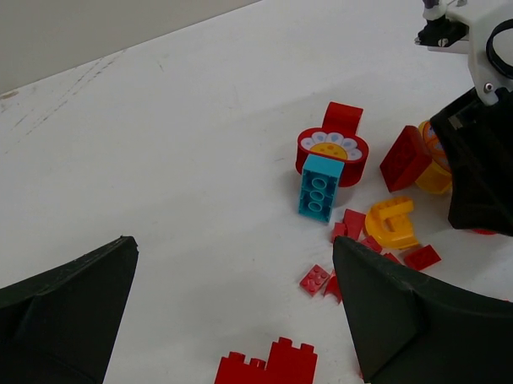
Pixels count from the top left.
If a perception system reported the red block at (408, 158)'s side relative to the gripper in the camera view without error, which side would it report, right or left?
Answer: Right
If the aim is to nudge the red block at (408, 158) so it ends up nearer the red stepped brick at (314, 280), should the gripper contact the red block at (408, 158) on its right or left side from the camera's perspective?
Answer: Right
